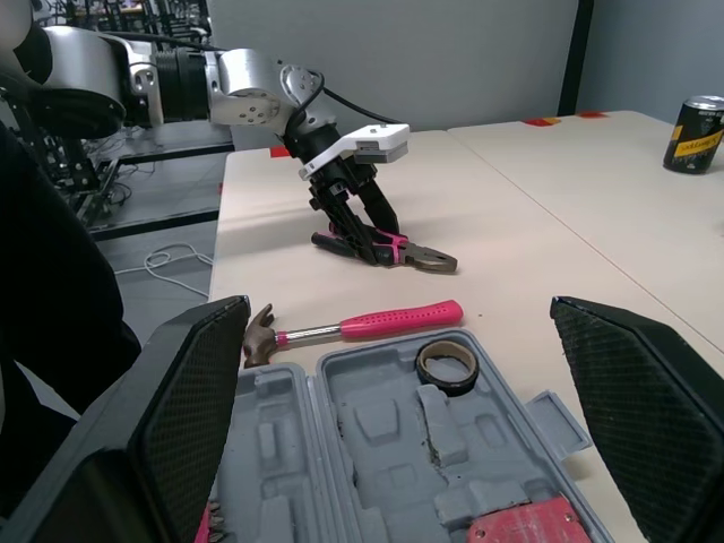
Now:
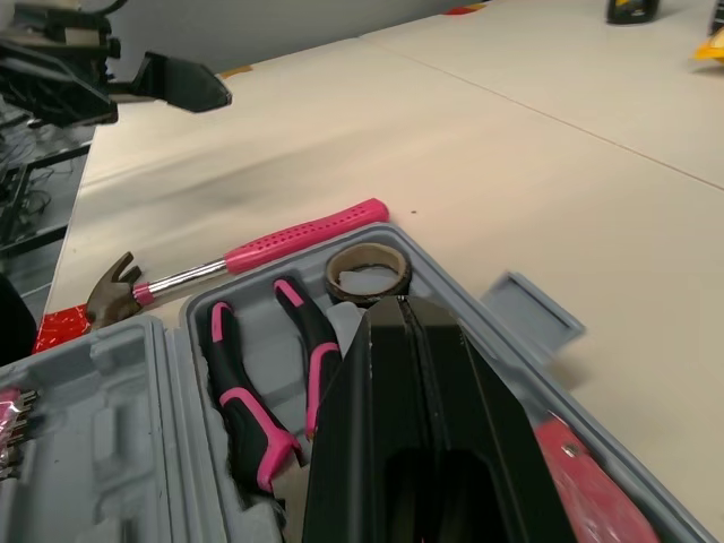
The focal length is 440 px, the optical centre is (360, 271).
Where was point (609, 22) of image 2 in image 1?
[665, 166]
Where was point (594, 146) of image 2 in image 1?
[628, 292]
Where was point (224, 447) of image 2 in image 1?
[351, 466]
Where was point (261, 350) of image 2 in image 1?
[369, 404]
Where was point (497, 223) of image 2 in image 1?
[543, 343]
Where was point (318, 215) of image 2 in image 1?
[409, 303]
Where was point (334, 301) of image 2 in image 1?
[422, 380]
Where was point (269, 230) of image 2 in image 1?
[373, 308]
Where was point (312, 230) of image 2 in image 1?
[406, 317]
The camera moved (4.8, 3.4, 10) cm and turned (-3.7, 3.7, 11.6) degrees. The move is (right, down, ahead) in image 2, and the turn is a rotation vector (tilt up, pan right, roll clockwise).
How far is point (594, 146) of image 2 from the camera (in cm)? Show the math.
Same point in image 1: (628, 292)
Lens distortion: small
With the camera's turn undone = (628, 292) rotated by (3.7, -3.7, -11.6) degrees = (587, 214)
Shift in y = 214 - 146 = 68 px
Pixels from centre = 214 - 271 = -57 px
Depth = (focal length * move down - pixels from centre * move ahead) / shift = (440 * 3.4 - (-57) * 10) / 68 = (1496 - (-570)) / 68 = 2066 / 68 = 30.4 cm
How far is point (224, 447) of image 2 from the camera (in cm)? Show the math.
Same point in image 1: (351, 466)
Lens distortion: small
With the camera's turn undone = (351, 466) rotated by (3.7, -3.7, -11.6) degrees = (359, 434)
Shift in x = 359 - 224 = 135 px
Pixels from centre = 359 - 360 = -1 px
Depth = (focal length * move right - pixels from centre * move ahead) / shift = (440 * 4.8 - (-1) * 10) / 135 = (2112 - (-10)) / 135 = 2122 / 135 = 15.7 cm
